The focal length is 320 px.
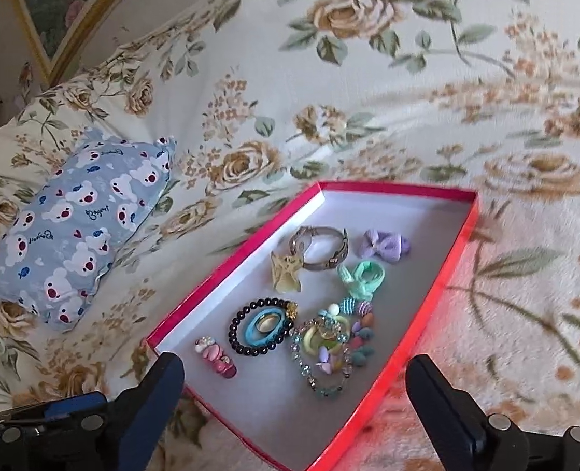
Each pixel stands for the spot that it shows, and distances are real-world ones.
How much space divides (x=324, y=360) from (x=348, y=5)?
0.584 meters

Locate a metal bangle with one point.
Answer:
[320, 246]

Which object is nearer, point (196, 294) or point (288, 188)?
point (196, 294)

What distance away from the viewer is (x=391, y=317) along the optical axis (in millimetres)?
219

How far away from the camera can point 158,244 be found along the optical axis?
0.584 meters

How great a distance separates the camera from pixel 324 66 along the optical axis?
1.729 feet

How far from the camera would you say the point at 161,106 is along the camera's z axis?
73.3cm

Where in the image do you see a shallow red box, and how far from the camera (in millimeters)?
(391,373), 169 millimeters

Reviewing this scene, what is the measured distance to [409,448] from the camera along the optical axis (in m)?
0.131

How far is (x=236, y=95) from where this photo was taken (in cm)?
61.2

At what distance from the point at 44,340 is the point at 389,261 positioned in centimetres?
61.7

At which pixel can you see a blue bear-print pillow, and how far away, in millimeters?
(73, 230), 547 millimeters

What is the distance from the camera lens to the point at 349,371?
7.36 inches

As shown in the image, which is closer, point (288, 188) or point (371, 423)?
point (371, 423)

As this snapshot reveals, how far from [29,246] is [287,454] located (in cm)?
62.4

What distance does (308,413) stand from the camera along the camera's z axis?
178 mm

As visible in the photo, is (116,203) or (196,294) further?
(116,203)

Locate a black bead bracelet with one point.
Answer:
(261,332)

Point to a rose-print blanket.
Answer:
(545, 277)

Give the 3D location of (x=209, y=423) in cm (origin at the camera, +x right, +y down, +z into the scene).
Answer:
(-5.9, 13.4, 19.6)

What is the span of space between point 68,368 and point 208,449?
0.360m

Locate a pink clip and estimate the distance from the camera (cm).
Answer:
(217, 357), 23.8 cm

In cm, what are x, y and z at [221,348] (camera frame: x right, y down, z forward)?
(-5.7, 9.3, 24.7)
